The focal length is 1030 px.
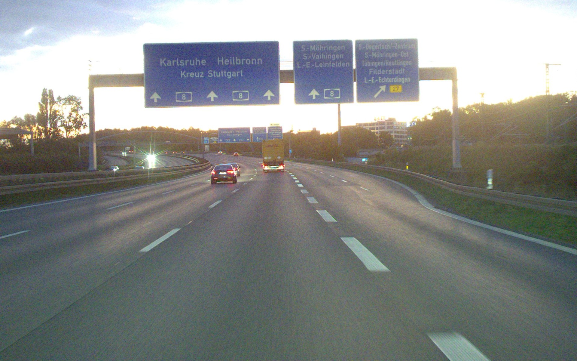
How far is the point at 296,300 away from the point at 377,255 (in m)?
5.72

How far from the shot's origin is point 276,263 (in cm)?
1603

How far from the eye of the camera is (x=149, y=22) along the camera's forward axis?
67935 mm

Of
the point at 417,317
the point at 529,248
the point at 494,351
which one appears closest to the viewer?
the point at 494,351

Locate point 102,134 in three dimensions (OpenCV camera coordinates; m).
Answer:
(-12.26, -2.84, 68.69)

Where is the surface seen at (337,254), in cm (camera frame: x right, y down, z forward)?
(87, 132, 1770)

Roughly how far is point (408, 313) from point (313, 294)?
1.82 m

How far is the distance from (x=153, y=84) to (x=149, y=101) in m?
1.20

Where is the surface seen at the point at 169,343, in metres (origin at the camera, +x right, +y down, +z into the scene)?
(-1.02, 1.44, 8.94)

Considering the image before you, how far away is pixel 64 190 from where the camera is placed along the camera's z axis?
51.1 m

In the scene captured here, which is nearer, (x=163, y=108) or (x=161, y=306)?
(x=161, y=306)

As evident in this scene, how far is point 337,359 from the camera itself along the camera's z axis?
8.18 metres

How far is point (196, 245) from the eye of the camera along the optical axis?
64.1ft

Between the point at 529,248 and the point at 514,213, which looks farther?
the point at 514,213

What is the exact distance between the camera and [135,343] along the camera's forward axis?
900 centimetres

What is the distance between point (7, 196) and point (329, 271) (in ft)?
94.9

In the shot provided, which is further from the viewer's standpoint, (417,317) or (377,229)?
(377,229)

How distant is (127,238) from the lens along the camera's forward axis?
71.2 ft

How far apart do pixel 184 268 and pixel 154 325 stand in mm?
5355

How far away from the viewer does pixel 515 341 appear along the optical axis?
8.94m

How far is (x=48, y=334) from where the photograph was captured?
9.53 metres

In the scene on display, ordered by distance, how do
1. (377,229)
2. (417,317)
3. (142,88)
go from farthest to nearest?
(142,88), (377,229), (417,317)

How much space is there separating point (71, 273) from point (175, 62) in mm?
54354
